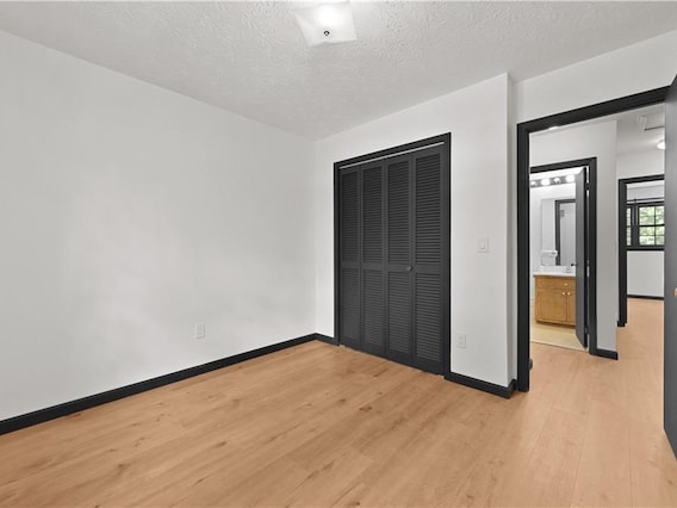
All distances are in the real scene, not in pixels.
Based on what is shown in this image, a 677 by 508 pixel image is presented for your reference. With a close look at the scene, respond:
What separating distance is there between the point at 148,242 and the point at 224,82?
4.90 ft

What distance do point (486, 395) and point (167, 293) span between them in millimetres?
2812

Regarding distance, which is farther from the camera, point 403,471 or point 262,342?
point 262,342

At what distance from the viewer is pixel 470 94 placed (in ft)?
9.18

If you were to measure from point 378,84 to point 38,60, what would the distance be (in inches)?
97.4

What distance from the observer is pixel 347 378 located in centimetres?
294

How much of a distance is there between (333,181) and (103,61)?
7.94ft

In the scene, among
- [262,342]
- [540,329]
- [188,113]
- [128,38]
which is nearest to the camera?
[128,38]

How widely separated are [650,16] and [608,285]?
2.54m

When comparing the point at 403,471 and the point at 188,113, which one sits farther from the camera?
the point at 188,113

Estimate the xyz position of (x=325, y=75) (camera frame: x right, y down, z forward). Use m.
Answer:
(-0.11, -1.44, 2.58)

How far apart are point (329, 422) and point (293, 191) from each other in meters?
2.61

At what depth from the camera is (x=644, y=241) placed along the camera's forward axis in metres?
7.01

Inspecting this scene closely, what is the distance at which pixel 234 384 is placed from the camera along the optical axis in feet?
9.12

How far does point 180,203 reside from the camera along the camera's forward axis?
9.26ft

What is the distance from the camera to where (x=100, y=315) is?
92.7 inches

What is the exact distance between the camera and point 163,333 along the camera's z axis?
2.72 meters

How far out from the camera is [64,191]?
2.19 meters

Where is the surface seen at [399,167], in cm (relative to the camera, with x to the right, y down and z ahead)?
(62, -89, 332)

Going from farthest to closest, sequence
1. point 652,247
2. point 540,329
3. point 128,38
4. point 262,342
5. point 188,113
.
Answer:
point 652,247, point 540,329, point 262,342, point 188,113, point 128,38

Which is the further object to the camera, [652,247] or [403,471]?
[652,247]

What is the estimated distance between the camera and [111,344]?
2.40 m

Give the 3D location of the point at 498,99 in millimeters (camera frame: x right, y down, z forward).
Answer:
(1279, -1241, 2640)
